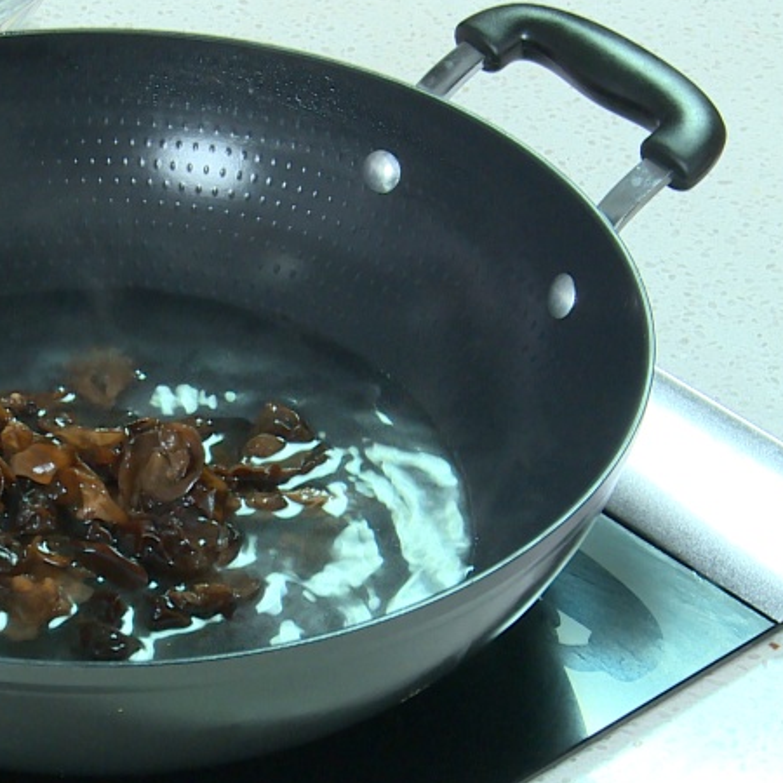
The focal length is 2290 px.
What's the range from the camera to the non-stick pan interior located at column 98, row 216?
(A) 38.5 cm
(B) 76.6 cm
(B)
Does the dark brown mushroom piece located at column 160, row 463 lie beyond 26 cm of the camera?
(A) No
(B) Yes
(B)
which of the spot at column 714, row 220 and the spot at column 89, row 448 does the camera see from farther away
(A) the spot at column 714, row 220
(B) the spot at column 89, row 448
(A)
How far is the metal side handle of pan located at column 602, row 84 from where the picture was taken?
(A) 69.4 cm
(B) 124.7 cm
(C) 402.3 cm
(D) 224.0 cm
(A)
